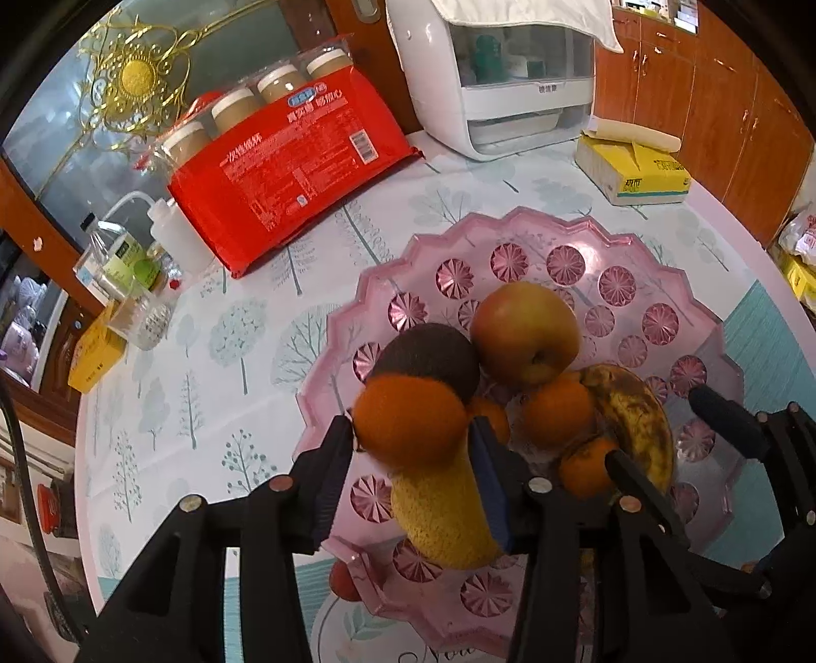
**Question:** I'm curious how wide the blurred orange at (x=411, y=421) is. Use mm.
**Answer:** From the image, the width of the blurred orange at (x=411, y=421) is estimated at 42 millimetres.

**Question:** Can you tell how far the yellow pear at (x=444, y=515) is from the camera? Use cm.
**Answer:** The estimated depth of the yellow pear at (x=444, y=515) from the camera is 11.4 centimetres.

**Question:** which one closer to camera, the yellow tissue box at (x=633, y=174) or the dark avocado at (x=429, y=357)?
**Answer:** Looking at the yellow tissue box at (x=633, y=174) and the dark avocado at (x=429, y=357), the camera sits closer to the dark avocado.

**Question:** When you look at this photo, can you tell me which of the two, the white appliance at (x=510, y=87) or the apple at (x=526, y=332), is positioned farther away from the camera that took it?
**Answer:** When the white appliance at (x=510, y=87) and the apple at (x=526, y=332) are compared by camera distance, the farther is the white appliance.

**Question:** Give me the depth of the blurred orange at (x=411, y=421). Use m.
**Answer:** The range from the camera to the blurred orange at (x=411, y=421) is 0.105 metres.

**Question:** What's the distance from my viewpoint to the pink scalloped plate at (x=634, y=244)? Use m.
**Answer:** The estimated depth of the pink scalloped plate at (x=634, y=244) from the camera is 0.171 metres.

